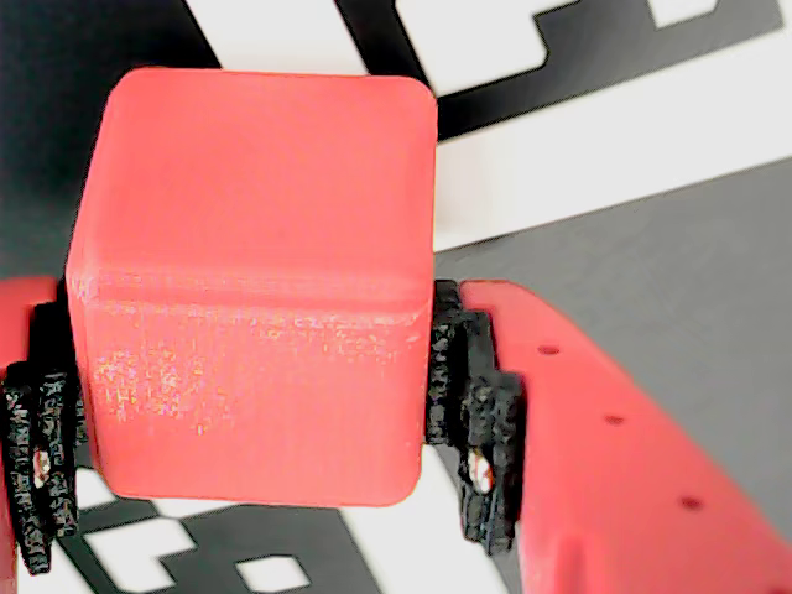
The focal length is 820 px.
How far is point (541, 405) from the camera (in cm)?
10.2
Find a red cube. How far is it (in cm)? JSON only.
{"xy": [249, 269], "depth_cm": 10.8}
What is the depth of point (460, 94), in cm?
14.8
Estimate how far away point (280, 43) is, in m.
0.14
